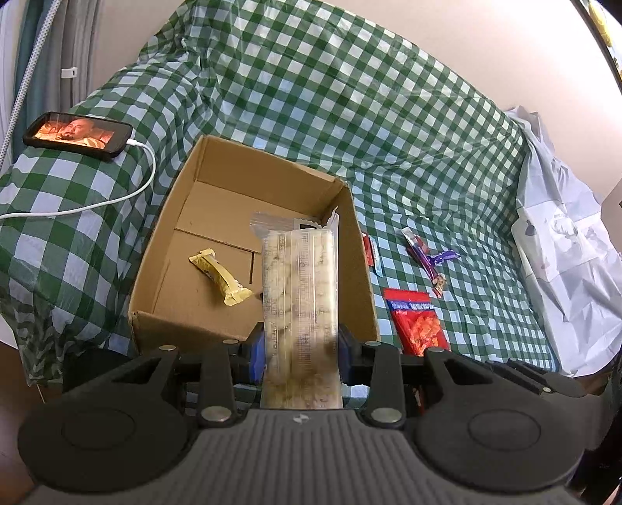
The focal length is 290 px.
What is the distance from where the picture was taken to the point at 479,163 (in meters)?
0.837

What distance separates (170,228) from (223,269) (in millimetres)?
102

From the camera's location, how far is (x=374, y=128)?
73.7 cm

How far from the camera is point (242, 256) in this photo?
454 millimetres

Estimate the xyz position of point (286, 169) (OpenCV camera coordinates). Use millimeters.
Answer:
(-29, -161, 500)

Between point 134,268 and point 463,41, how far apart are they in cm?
110.8

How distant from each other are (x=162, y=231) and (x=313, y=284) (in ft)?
0.861

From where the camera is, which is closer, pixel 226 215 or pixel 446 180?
pixel 226 215

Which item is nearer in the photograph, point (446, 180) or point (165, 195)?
point (165, 195)

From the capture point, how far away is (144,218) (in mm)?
424

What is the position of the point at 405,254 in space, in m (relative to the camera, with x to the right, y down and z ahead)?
(0.255, -0.014, 0.689)

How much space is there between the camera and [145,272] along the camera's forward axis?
10.72 inches

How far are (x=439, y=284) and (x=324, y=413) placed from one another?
68.5 cm

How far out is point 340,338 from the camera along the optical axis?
128 millimetres

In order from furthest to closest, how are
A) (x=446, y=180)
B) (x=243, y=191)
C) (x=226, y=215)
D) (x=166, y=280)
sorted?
(x=446, y=180), (x=243, y=191), (x=226, y=215), (x=166, y=280)

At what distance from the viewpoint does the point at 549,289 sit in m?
0.831

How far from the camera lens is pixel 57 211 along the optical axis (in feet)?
0.716
